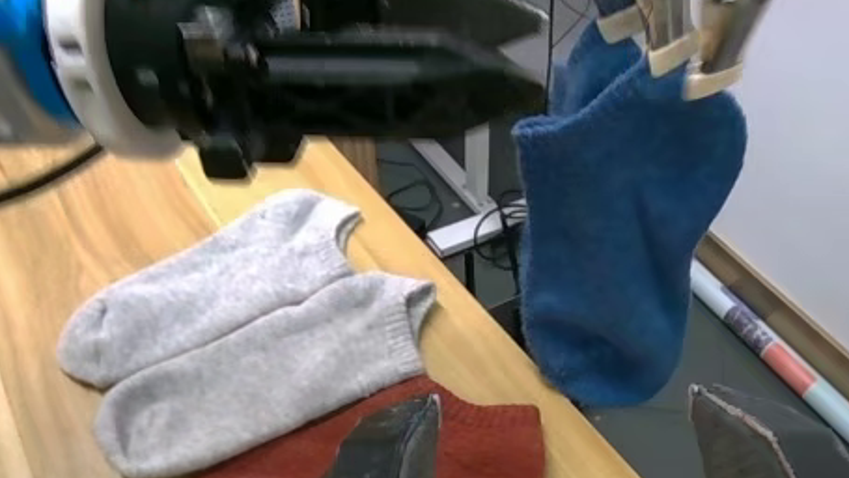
[INFO] the grey sock at (265, 262) depth (from camera) (inches): 17.5
[INFO] the grey sock at (265, 262) len (inches): 7.6
